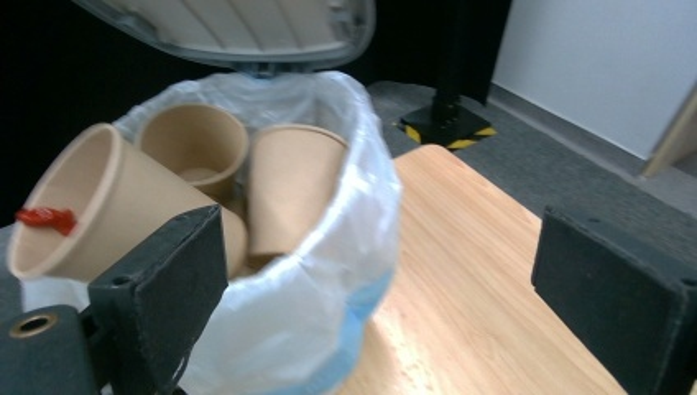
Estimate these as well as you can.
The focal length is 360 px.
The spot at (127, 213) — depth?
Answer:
14.1 centimetres
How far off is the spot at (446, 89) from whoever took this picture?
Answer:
153.1 centimetres
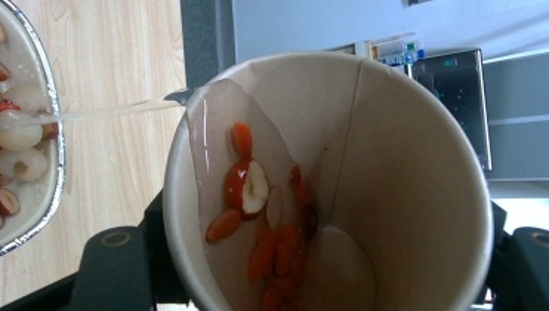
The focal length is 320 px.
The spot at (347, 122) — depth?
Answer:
11.2 centimetres
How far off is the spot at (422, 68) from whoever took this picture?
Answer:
156.8 centimetres
